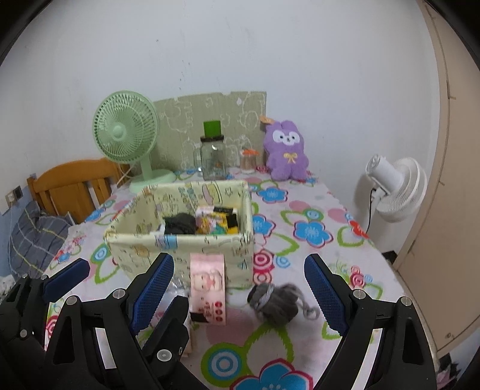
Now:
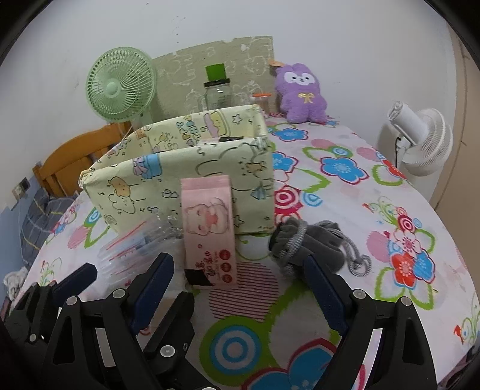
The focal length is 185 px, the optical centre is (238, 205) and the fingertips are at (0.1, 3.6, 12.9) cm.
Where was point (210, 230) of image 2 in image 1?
[209, 289]
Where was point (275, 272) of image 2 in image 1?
[251, 316]
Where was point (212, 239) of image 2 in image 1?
[210, 294]
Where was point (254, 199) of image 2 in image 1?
[239, 269]
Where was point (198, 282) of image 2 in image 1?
[198, 320]
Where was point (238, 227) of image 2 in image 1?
[226, 284]
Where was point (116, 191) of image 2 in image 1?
[137, 252]
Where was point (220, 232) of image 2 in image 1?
[216, 290]
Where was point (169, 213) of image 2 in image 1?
[178, 272]
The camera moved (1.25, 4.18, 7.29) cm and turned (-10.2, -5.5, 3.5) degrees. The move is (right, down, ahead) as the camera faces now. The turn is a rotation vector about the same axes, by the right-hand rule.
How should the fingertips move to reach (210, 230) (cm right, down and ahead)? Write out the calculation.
Same point in image 1: (209, 289)
Lens distortion: too large to triangulate
Depth ≈ 13.6 cm
Right of the camera = (x - centre x) × depth / focal length = (210 - 238) × 13.6 / 185 = -2.1 cm
Down from the camera = (y - centre y) × depth / focal length = (230 - 205) × 13.6 / 185 = 1.8 cm
Offset = (right, down, depth) - fingertips = (-2.1, 1.8, 13.6) - (0.1, 3.6, 12.9) = (-2.2, -1.8, 0.7) cm
Between the fingers? maybe
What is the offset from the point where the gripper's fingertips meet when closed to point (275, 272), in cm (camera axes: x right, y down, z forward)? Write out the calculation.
Same point in image 1: (251, 316)
Lens distortion: too large to triangulate
Depth ≈ 14.9 cm
Right of the camera ≈ 3.2 cm
Down from the camera ≈ 5.8 cm
Offset = (right, down, depth) - fingertips = (3.2, 5.8, 14.9) - (0.1, 3.6, 12.9) = (3.1, 2.2, 2.0) cm
Between the fingers? no
